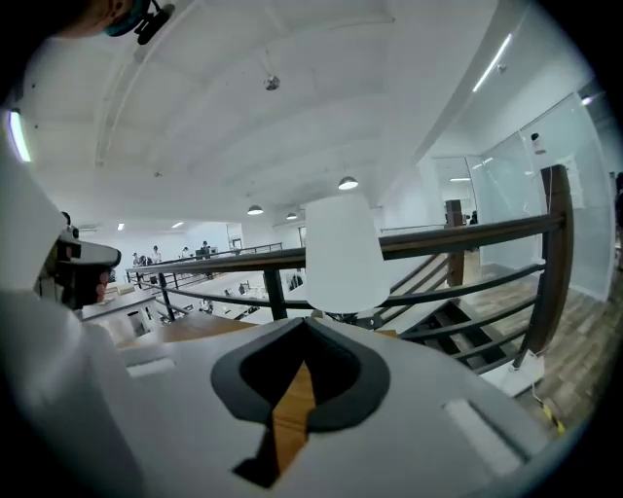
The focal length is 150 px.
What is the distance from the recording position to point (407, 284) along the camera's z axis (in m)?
1.71

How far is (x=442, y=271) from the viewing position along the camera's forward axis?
157.9 centimetres

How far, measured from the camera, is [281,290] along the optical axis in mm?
635

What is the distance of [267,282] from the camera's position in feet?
2.04

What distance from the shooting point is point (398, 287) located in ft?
5.70

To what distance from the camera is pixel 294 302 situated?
60.1 centimetres

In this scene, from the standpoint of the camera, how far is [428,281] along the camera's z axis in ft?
5.35

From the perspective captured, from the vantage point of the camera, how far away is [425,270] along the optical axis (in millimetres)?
1629
